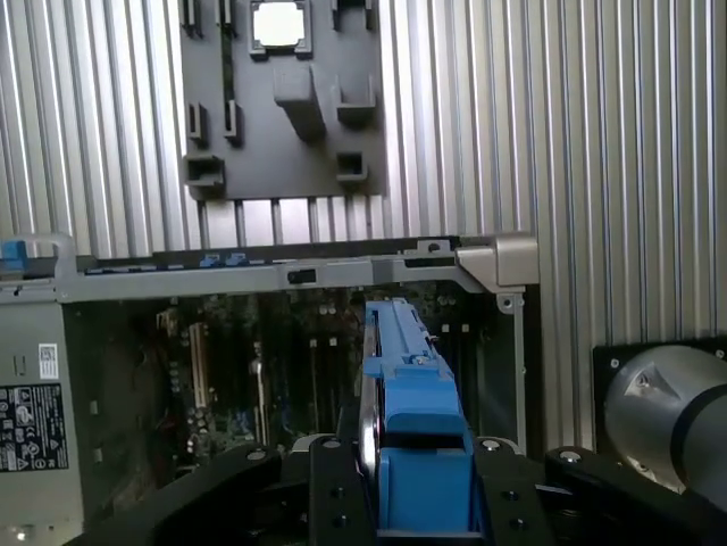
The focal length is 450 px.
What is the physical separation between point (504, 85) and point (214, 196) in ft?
1.09

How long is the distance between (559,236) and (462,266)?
21.8 centimetres

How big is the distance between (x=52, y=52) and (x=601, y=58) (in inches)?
23.13

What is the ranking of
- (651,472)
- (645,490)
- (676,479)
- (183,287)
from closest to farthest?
(645,490), (183,287), (676,479), (651,472)

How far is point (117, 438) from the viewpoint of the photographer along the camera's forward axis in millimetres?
384

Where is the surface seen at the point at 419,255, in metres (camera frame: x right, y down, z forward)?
(0.043, -0.018, 0.342)

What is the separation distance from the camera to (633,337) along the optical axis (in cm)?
50.1

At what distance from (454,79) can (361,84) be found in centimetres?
10.1

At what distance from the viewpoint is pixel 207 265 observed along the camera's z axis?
1.108 ft

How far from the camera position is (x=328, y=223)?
48.1 centimetres

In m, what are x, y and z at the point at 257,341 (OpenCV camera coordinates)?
(-0.112, 0.066, 0.476)

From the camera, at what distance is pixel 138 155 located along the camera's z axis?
0.47m

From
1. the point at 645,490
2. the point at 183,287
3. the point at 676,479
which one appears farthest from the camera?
the point at 676,479

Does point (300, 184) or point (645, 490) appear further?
point (300, 184)

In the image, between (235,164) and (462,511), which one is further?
(235,164)

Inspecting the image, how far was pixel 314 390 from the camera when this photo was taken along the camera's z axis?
0.48 metres

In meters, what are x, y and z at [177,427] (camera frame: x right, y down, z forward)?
(-0.196, 0.156, 0.473)

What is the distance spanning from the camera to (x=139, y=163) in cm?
47.3

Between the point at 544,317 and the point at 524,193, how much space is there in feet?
0.45

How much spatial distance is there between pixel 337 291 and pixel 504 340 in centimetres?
18.1

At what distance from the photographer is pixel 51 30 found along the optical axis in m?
0.47

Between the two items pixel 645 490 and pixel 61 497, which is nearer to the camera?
pixel 645 490

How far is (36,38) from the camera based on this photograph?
46.7 cm
